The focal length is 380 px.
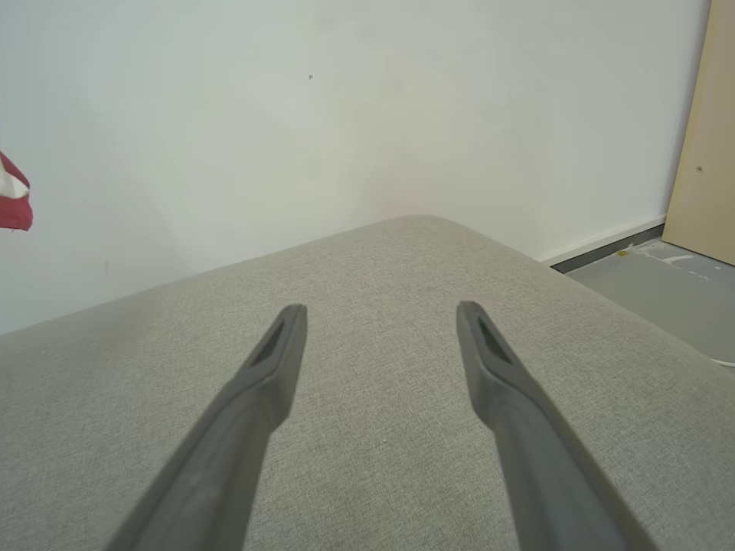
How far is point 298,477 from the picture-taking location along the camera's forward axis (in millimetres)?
201

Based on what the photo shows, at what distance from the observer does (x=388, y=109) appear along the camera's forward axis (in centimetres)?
63.2

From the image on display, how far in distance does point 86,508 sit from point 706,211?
1.158m

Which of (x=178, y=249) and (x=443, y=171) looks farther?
(x=443, y=171)

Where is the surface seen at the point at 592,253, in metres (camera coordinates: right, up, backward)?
(0.536, 0.053, -0.854)

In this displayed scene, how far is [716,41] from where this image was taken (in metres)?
0.726

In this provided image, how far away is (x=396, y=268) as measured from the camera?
38.7 centimetres

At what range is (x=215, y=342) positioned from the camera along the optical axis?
31.7cm

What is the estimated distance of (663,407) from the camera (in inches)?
7.89

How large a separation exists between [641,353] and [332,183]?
51.8 cm

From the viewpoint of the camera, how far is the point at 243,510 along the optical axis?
0.065 meters

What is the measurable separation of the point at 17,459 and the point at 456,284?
1.129ft

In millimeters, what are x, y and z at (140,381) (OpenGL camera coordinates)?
(-170, -80, -286)

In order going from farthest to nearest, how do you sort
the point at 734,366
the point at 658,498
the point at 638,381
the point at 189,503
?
1. the point at 734,366
2. the point at 638,381
3. the point at 658,498
4. the point at 189,503

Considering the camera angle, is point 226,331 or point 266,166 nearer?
point 226,331

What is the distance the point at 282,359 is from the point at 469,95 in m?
0.693

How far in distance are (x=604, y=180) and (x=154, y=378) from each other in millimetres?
917

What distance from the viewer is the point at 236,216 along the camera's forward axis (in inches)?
24.44

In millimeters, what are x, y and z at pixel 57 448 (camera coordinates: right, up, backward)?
(-200, -112, -241)

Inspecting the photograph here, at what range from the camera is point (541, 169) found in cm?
75.3

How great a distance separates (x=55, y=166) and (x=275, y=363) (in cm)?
62.2

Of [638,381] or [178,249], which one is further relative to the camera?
[178,249]

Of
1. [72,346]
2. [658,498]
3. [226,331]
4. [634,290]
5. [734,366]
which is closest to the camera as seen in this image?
[658,498]
